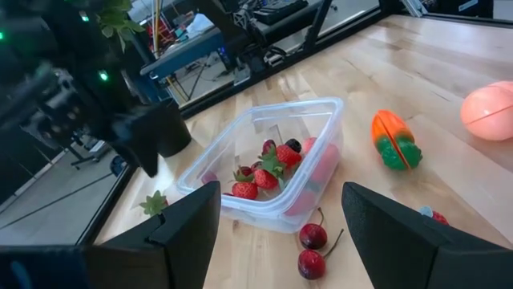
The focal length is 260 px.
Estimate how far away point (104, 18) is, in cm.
42.4
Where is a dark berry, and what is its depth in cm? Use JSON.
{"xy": [292, 144], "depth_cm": 33.3}
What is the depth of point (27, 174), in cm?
355.1
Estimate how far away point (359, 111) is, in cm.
38.0
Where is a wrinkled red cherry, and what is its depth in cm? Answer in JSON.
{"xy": [313, 233], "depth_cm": 23.6}
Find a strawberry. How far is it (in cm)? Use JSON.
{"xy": [244, 189], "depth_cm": 30.4}
